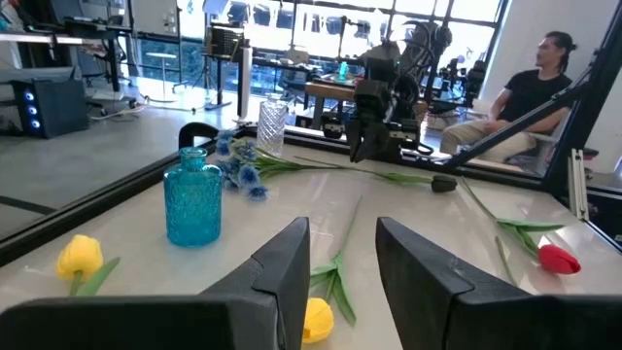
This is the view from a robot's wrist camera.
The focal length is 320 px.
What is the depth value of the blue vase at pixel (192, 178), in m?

About 0.343 m.

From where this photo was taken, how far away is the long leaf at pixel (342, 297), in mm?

I'd estimate 313 mm.

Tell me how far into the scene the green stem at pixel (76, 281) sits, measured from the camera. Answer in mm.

Somewhere near 274 mm.

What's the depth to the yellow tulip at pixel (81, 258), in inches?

Depth: 11.1 in.

